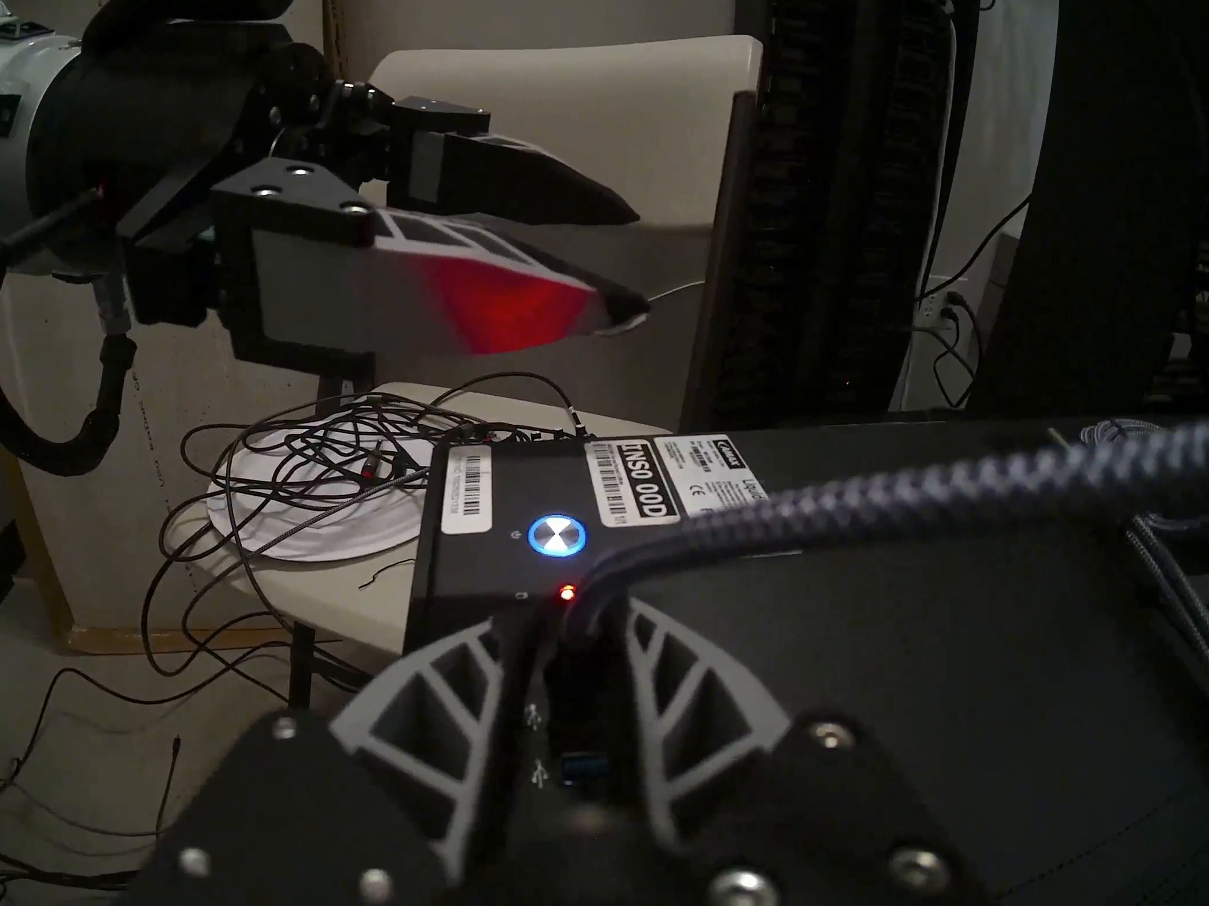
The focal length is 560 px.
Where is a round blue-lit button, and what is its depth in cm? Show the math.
Position in the image: (558, 537)
Edges: (528, 535), (585, 535)
Span in the image = 585 - 528 = 57 px
Physical span ≈ 1.8 cm
Distance = focal length * physical span / span in the image = 560 * 1.8 / 57 = 17.7 cm
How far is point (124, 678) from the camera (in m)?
0.87
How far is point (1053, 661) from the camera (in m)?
0.13
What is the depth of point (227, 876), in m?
0.05
